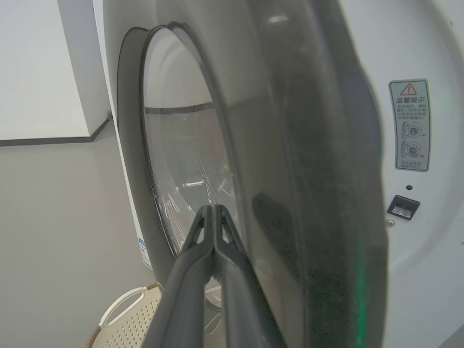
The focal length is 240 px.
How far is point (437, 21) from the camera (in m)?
0.14
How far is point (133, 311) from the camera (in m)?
0.48
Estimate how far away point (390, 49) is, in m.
0.17
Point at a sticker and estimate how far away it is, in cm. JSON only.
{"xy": [408, 91], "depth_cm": 17.6}
